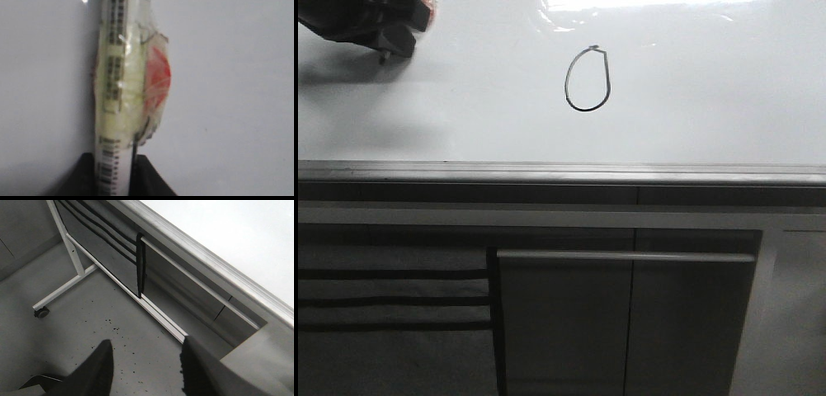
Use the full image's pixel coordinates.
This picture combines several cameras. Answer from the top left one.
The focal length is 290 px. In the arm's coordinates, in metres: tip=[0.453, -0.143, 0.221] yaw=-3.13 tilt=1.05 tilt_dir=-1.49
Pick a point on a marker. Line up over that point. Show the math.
Marker: at (115, 82)
Going straight down, the gripper lands at: (111, 175)
Offset right in the image ≈ 0.005 m
Offset up in the image ≈ 0.007 m
Image right, in the arm's axes = (cos(yaw), sin(yaw)) = (cos(-3.13), sin(-3.13)) = (-1.000, -0.012)
Image up, in the arm's axes = (-sin(yaw), cos(yaw)) = (0.012, -1.000)
Move = offset right · image right + offset up · image up = 0.005 · (-1.000, -0.012) + 0.007 · (0.012, -1.000) = (-0.005, -0.007) m
Goal = tip + move = (0.453, -0.143) + (-0.005, -0.007) = (0.448, -0.150) m
Distance to move = √((-0.005)² + (-0.007)²) = 0.009 m
Lined up to begin with (within 0.02 m)? 0.009 < 0.02, so yes
